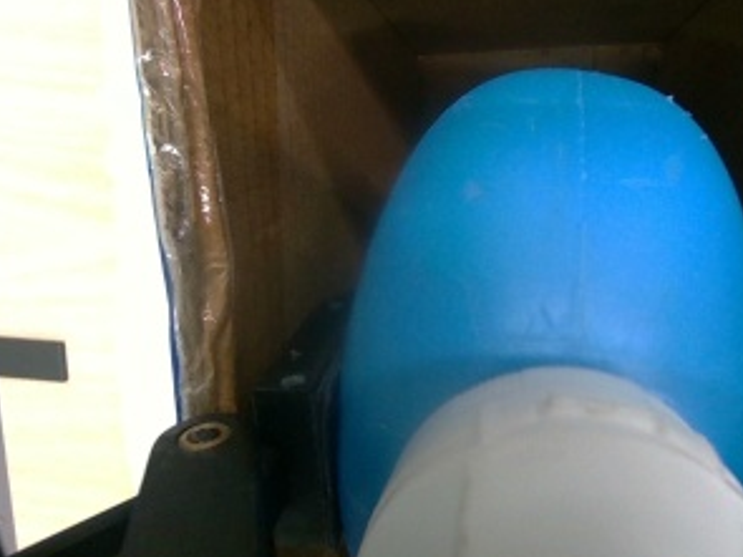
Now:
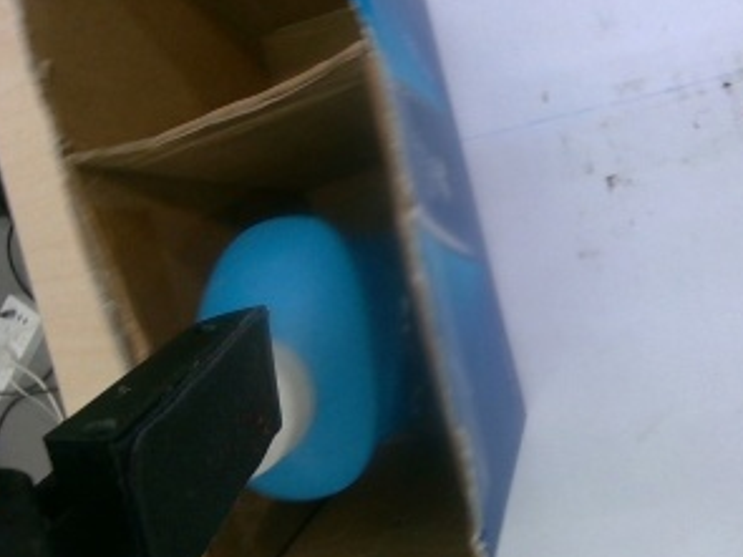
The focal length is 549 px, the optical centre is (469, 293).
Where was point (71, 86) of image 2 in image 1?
out of view
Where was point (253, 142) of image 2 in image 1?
out of view
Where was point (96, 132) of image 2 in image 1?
out of view
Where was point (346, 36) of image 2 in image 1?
out of view
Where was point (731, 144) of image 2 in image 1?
out of view
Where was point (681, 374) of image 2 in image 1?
out of view
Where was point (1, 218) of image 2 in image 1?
out of view
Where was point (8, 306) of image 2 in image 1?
out of view
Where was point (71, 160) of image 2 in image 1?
out of view
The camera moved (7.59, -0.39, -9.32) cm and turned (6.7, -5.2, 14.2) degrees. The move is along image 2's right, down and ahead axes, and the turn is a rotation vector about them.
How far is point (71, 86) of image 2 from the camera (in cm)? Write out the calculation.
Match in image 1: out of view, so can't triangulate
Estimated depth ≈ 16.6 cm
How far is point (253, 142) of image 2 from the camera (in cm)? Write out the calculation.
Match in image 1: out of view, so can't triangulate
Estimated depth ≈ 18.3 cm
